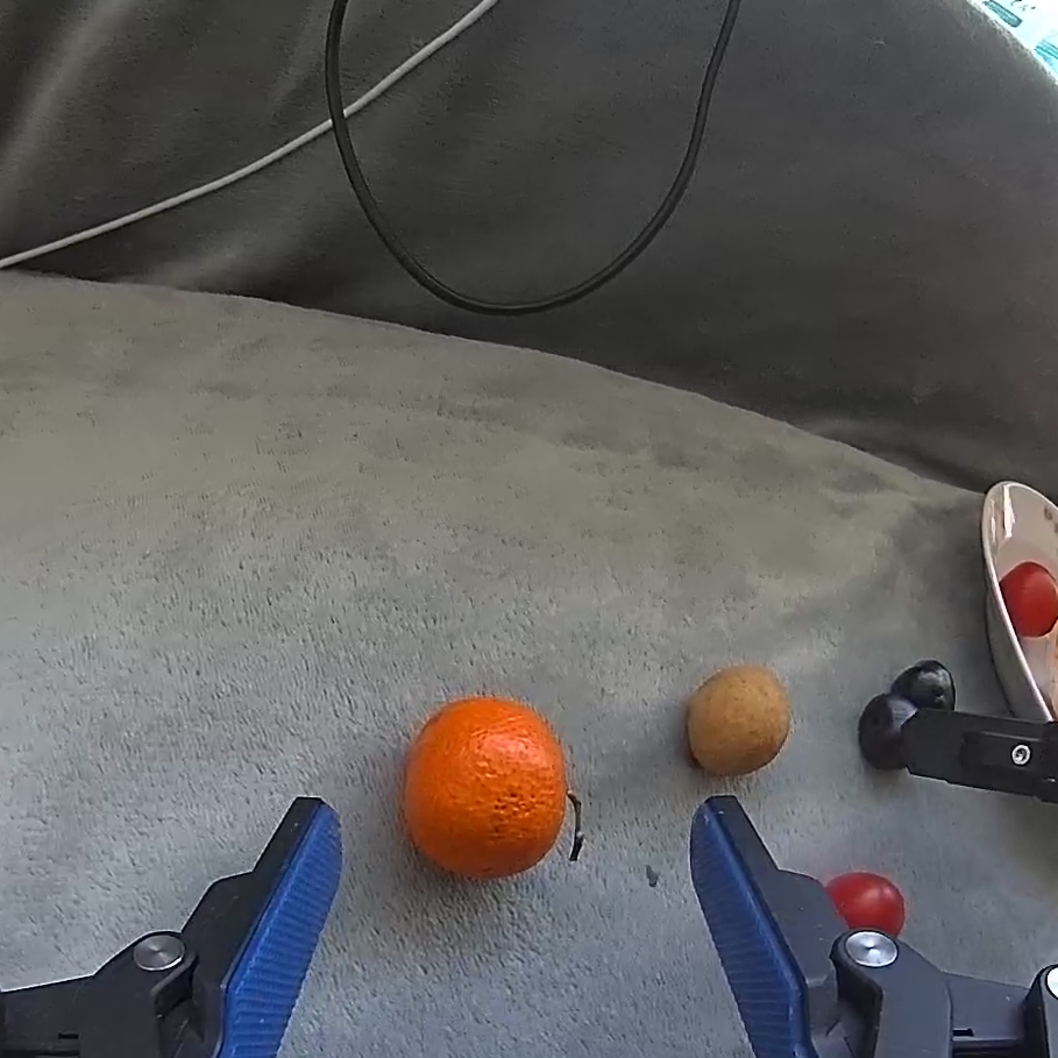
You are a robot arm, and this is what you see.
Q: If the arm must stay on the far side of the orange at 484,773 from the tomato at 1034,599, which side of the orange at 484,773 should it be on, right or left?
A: left
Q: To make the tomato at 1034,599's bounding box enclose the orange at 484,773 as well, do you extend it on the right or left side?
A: left
